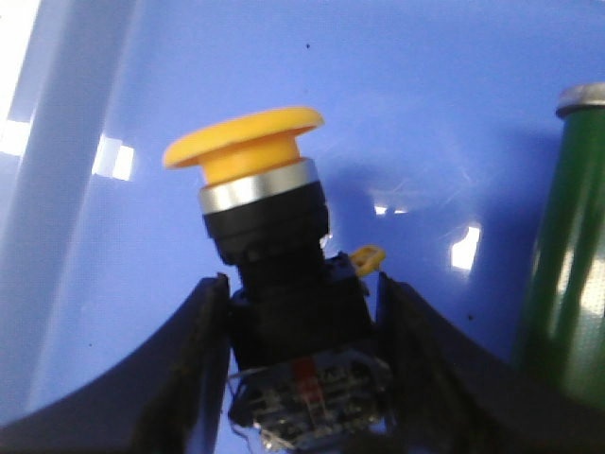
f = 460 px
Operator: is the button located at (x=273, y=284) closer than 3 in to the camera
Robot: no
Operator: Is the surface at (x=444, y=61) nearer to the camera than the green cylinder located at (x=567, y=255), or the other way round?
Robot: In the depth comparison of the green cylinder located at (x=567, y=255) and the surface at (x=444, y=61), the closer one is the green cylinder located at (x=567, y=255).
Operator: between the surface at (x=156, y=104) and the surface at (x=423, y=428) which is further from camera
Robot: Out of the surface at (x=156, y=104) and the surface at (x=423, y=428), the one further from the camera is the surface at (x=156, y=104).
Operator: Guess how far the surface at (x=549, y=332) is from the lens.
Robot: The z-distance from the camera to the surface at (x=549, y=332) is 4.5 in.
Operator: Give me the range from the camera to the surface at (x=204, y=288).
Robot: In this image, the depth of the surface at (x=204, y=288) is roughly 4.4 in.
Operator: Quick one: depth of the surface at (x=321, y=304)?
Robot: The surface at (x=321, y=304) appears at a camera distance of 4.2 in.
